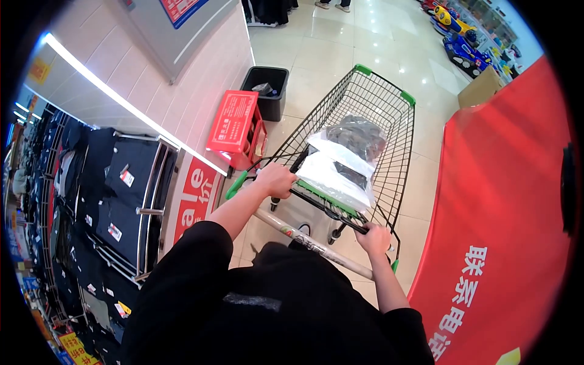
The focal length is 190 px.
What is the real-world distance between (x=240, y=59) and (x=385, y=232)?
119.9cm

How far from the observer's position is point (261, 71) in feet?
3.859

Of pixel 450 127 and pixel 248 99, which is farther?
pixel 450 127

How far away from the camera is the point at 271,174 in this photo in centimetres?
49.6

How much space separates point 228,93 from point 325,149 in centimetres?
60.6

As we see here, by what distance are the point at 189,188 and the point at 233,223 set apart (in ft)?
1.966

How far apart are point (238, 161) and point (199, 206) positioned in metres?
0.483

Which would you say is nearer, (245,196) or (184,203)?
(245,196)

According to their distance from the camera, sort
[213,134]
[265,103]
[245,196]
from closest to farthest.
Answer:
[245,196] → [213,134] → [265,103]

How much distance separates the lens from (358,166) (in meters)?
0.798

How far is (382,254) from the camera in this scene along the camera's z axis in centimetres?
45.4

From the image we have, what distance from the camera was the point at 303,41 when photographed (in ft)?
4.762

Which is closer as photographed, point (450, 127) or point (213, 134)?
point (213, 134)

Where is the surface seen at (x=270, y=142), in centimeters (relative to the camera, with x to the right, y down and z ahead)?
(-15.8, -35.9, 139.5)

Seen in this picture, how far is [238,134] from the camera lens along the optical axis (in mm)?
875

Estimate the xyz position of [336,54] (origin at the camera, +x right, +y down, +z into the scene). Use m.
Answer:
(0.473, -1.390, 1.511)

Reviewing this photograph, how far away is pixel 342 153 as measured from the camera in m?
0.817

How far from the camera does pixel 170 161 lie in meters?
0.666

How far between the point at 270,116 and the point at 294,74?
0.586 meters

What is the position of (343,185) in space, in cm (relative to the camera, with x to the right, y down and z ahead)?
(22.5, -1.6, 77.4)

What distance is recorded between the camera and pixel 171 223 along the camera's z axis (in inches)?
27.76

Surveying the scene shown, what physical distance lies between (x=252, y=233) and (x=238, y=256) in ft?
0.699

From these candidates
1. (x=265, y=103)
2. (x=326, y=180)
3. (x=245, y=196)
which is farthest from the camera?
(x=265, y=103)
